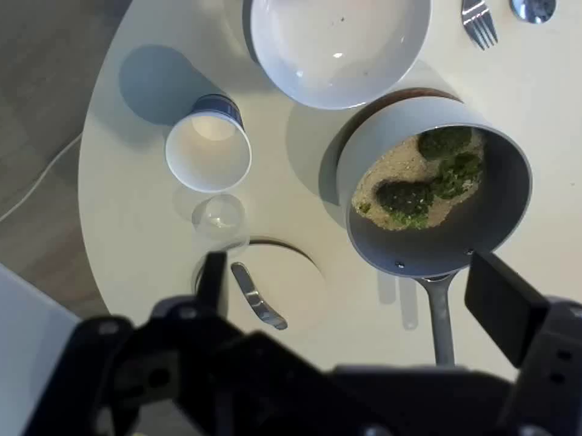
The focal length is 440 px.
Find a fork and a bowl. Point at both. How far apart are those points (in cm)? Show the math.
Fork: pixel (479, 35), depth ≈ 49.7 cm
Bowl: pixel (336, 46), depth ≈ 49.5 cm
Offset in the image plane ≈ 16.1 cm
Depth offset = 49.7 − 49.5 = 0.2 cm
Total distance = √(offset in the image plane² + depth offset²) = √(16.1² + 0.2²) = 16.1 cm
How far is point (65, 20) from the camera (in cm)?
115.1
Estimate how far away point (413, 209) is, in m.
0.556
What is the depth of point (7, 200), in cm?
142.9
